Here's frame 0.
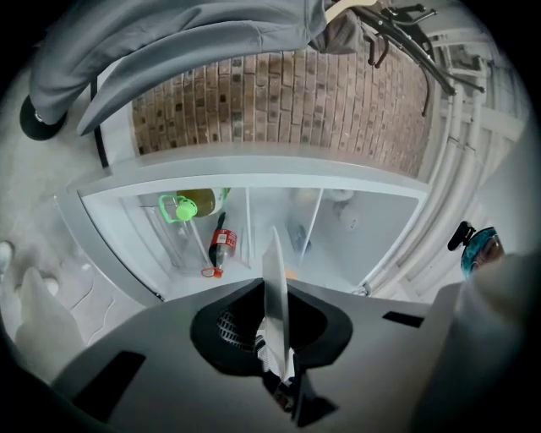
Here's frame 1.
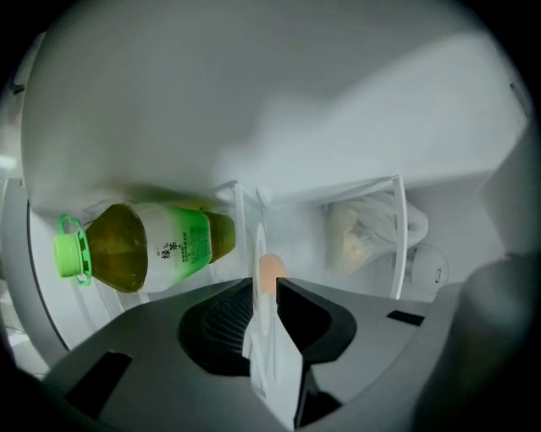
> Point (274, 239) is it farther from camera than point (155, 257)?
Yes.
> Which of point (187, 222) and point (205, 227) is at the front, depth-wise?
Point (187, 222).
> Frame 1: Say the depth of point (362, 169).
4.3 inches.
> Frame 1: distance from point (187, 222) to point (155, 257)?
2.1 inches.
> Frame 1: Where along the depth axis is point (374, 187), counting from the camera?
6.3 inches.
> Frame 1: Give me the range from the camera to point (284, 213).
16.0 inches.
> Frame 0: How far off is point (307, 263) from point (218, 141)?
28.5 inches.
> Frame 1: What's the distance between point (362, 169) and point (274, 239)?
13.0 inches.
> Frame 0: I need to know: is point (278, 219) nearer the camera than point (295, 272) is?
No.
